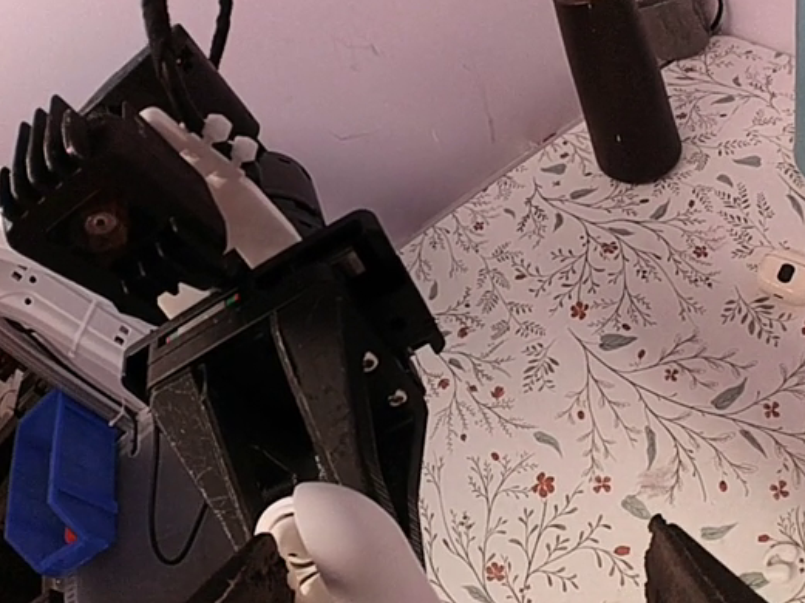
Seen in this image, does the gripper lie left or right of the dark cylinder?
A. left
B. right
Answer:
A
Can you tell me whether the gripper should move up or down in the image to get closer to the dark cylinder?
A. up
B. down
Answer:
A
